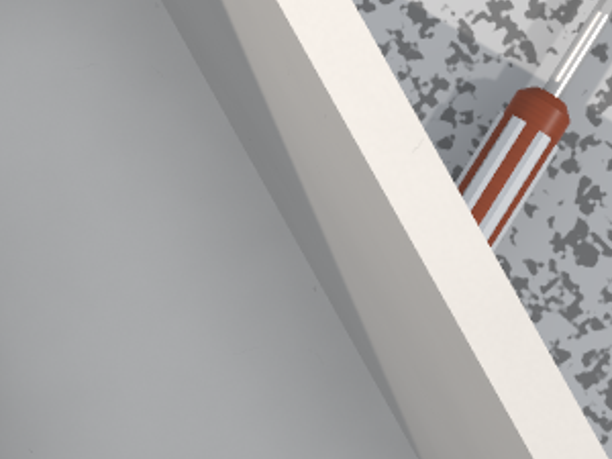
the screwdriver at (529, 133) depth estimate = 43.6 cm
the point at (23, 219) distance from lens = 43.8 cm
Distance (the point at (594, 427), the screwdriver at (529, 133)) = 8.0 cm
